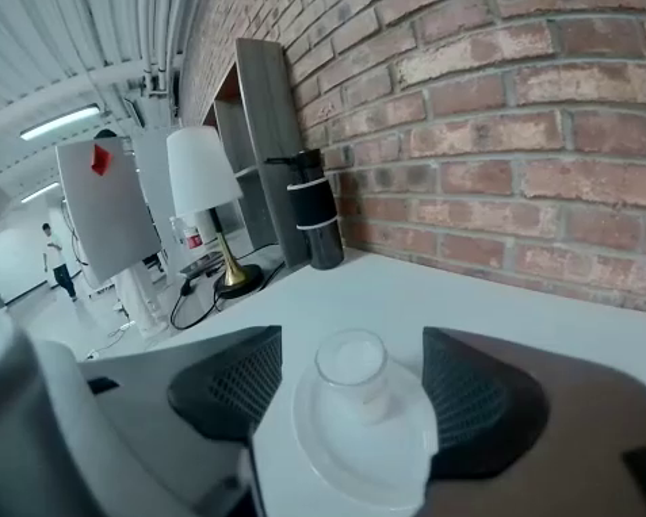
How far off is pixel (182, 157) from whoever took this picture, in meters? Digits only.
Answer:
0.351
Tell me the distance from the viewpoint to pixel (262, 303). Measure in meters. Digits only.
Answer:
0.398
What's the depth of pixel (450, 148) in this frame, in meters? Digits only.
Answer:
0.238
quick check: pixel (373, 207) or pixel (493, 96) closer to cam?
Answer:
pixel (493, 96)
